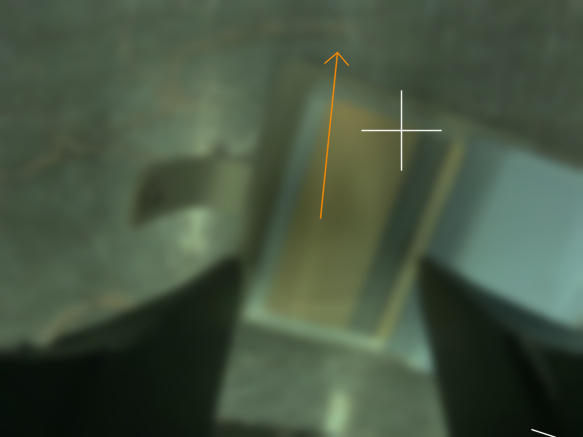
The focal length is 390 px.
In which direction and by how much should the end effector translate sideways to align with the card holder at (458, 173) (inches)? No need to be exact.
2 inches right.
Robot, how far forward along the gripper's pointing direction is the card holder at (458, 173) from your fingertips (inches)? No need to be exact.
1 inch.
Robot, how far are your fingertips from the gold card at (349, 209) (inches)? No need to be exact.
1 inch.
